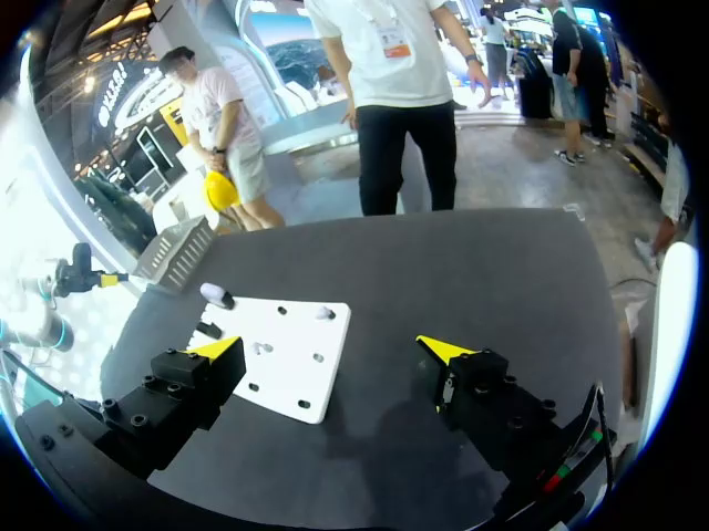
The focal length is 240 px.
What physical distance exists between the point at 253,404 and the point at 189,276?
41.5 centimetres

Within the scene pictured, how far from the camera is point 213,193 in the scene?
1083 millimetres

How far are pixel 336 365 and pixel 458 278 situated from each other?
0.601 ft

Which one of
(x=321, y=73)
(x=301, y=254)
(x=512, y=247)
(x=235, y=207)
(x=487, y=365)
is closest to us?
(x=487, y=365)

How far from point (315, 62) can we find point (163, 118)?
3756 millimetres

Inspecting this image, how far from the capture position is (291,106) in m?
2.617

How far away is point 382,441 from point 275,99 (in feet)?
11.535

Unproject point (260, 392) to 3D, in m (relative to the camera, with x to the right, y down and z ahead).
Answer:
(-0.104, 0.174, 0.258)

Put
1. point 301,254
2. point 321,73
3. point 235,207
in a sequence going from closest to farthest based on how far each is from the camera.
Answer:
point 301,254
point 235,207
point 321,73

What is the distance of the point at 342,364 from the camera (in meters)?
0.255

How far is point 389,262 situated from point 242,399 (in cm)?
28.9

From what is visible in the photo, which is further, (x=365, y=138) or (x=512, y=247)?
(x=365, y=138)

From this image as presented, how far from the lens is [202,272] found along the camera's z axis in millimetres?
517

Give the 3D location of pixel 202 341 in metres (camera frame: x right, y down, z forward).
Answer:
(-0.252, 0.150, 0.355)

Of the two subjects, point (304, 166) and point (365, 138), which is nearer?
point (365, 138)

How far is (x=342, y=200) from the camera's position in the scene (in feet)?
5.857

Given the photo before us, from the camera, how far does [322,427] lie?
0.686 feet

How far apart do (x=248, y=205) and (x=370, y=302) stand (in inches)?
43.42

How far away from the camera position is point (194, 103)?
33.82 inches

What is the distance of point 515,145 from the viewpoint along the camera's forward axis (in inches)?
59.68

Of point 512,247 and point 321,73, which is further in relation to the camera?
point 321,73

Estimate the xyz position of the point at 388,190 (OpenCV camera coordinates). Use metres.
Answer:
(0.189, -0.273, 0.897)

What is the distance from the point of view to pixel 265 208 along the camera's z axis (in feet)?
4.138
